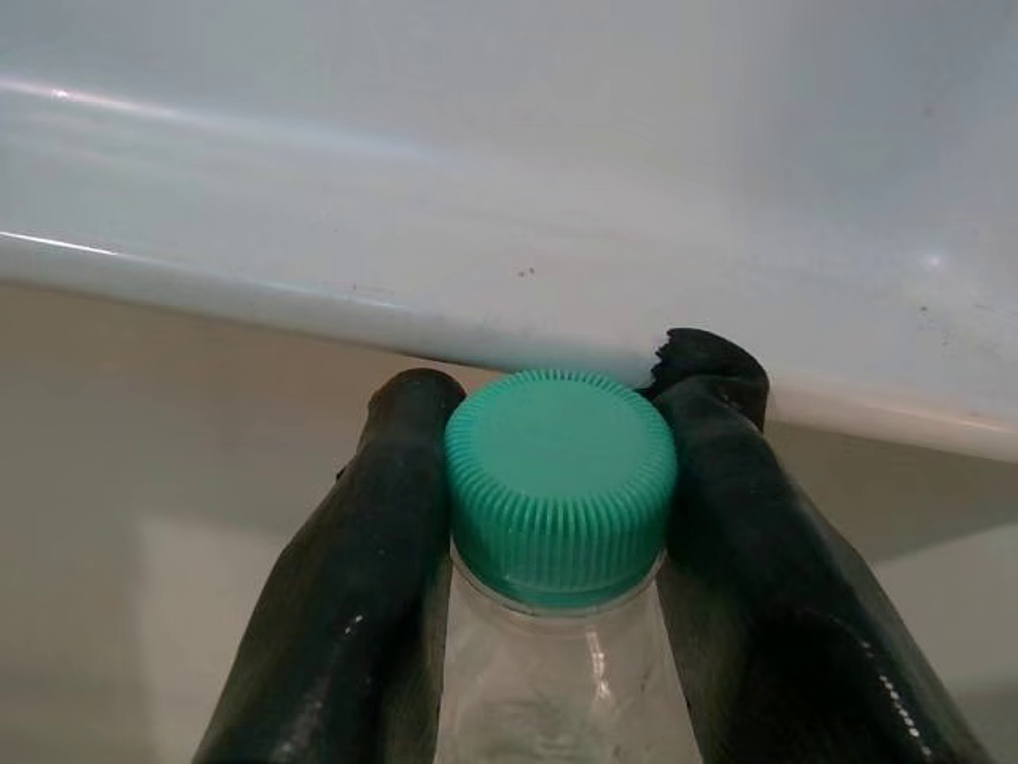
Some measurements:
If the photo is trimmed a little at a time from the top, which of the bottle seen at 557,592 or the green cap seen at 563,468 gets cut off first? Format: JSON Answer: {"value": "the green cap"}
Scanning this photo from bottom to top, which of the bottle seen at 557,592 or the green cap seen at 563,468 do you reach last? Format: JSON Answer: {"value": "the green cap"}
